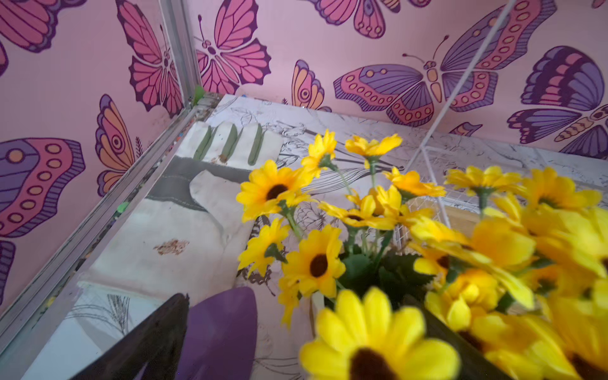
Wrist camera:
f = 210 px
### Quick check: fingertips to the glove at [170, 230], along the approach axis, how far, in inches? Roughly is fine. Spell it out.
Five inches

### Tell me which way, left or right, the TCP should go for the glove at [170, 230].
Left

